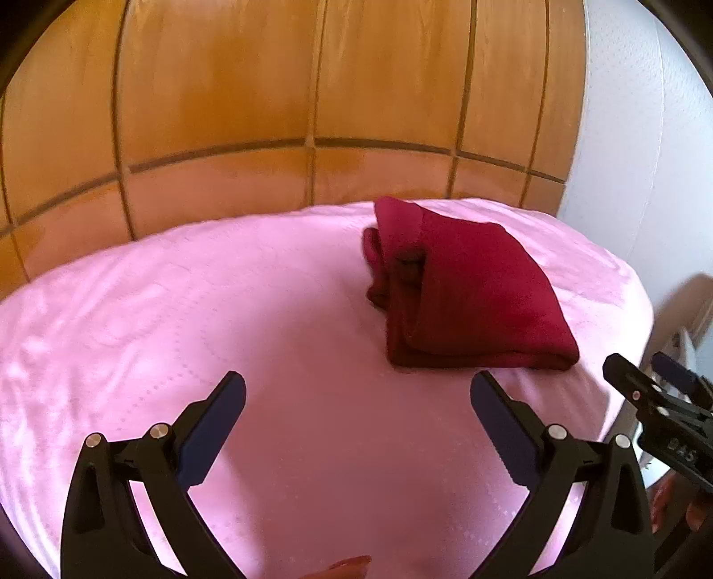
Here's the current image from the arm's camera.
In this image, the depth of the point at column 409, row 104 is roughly 461 mm.
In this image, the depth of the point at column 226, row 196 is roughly 430 mm.
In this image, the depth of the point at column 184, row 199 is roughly 394 mm.
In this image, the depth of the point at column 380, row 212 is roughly 310 mm.
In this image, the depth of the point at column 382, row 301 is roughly 269 mm.
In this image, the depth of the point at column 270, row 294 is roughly 273 mm.
